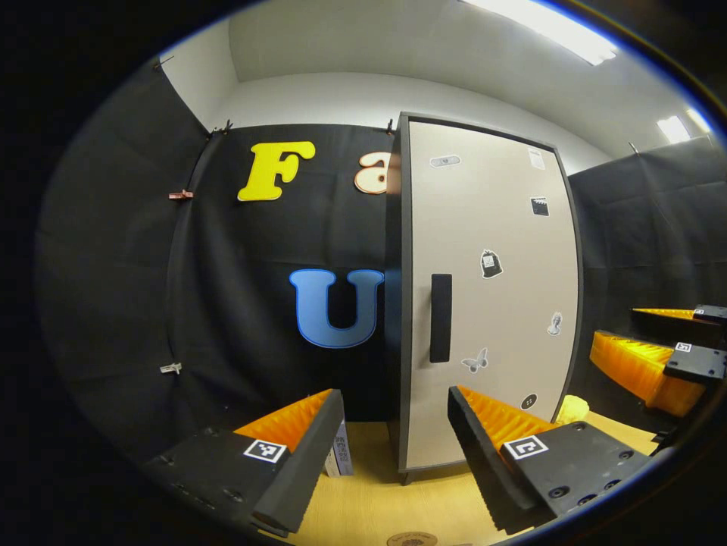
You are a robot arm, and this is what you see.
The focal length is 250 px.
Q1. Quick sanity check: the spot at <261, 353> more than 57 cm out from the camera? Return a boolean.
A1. true

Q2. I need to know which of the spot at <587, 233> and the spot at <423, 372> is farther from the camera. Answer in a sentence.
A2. The spot at <587, 233> is more distant.

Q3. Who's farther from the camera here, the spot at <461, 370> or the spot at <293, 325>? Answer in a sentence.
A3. That's the spot at <293, 325>.

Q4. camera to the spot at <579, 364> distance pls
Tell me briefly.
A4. 83.4 cm or so.

